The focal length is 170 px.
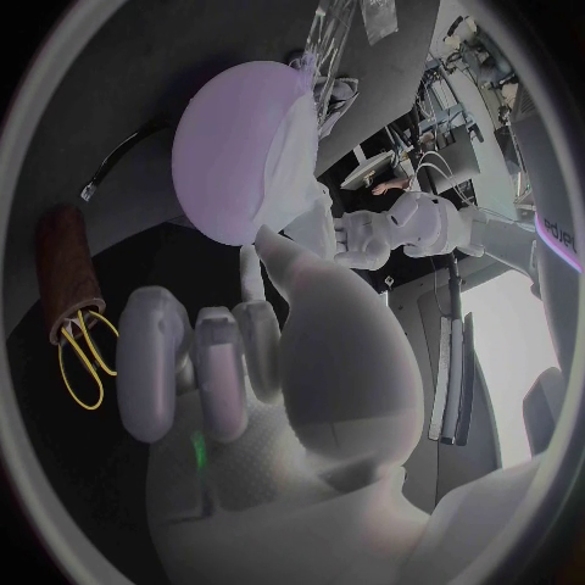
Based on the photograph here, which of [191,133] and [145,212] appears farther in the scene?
[145,212]

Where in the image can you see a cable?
(117,155)

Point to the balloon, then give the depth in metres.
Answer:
[232,152], 0.106 metres

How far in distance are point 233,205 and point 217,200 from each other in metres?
0.01

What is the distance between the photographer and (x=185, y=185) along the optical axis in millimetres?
122

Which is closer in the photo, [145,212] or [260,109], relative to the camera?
[260,109]

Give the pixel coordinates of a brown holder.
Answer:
[67,274]

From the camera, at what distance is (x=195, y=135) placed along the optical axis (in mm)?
99

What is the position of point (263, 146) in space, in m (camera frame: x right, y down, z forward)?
(-0.018, -0.089, 0.106)

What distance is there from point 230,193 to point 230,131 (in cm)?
4.2

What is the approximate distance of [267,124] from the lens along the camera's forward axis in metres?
0.10

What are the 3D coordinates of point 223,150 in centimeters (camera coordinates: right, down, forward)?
(-5.0, -8.9, 10.5)

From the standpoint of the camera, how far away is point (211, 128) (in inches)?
3.76

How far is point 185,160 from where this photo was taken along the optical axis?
0.11m

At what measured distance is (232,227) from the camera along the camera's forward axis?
0.15 meters

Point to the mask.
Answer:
(299,183)

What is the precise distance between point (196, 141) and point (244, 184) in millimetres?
52

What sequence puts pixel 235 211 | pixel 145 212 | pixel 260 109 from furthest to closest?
pixel 145 212 → pixel 235 211 → pixel 260 109

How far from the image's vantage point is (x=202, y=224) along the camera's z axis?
146 millimetres

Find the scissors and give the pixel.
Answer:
(79, 352)

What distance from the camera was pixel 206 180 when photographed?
0.389 feet
